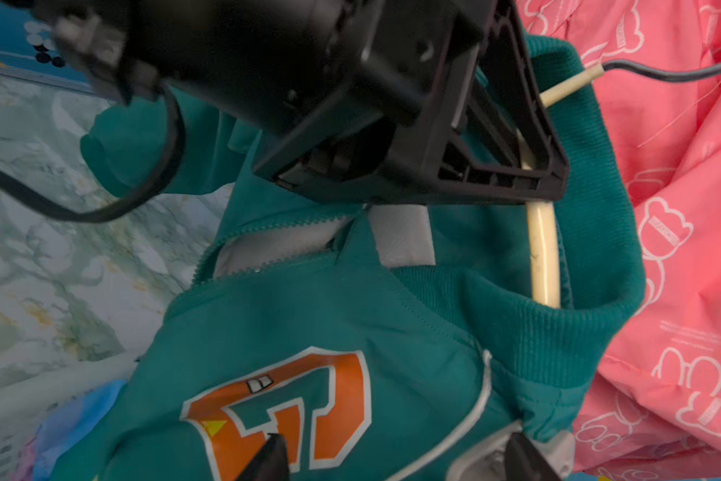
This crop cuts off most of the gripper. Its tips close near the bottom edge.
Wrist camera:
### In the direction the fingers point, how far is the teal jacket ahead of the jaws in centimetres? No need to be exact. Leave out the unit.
4

